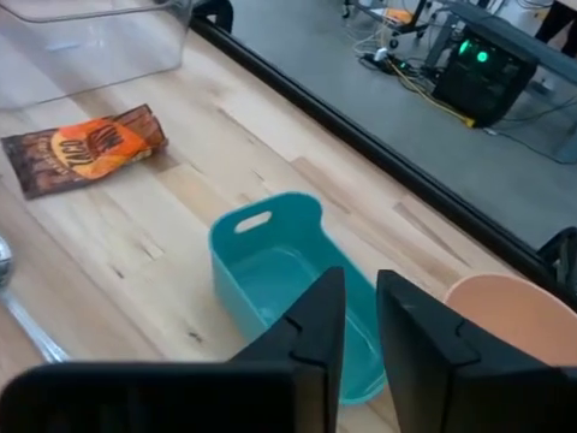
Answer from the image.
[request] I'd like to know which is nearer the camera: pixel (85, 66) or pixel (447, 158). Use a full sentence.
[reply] For pixel (85, 66) versus pixel (447, 158), closer to the camera is pixel (85, 66).
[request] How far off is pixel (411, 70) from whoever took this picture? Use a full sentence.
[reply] Looking through the camera, pixel (411, 70) is about 3.027 meters away.
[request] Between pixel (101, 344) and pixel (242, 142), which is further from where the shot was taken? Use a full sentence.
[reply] Of pixel (242, 142) and pixel (101, 344), the one farther from the camera is pixel (242, 142).
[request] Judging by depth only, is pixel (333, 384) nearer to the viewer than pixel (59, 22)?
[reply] yes
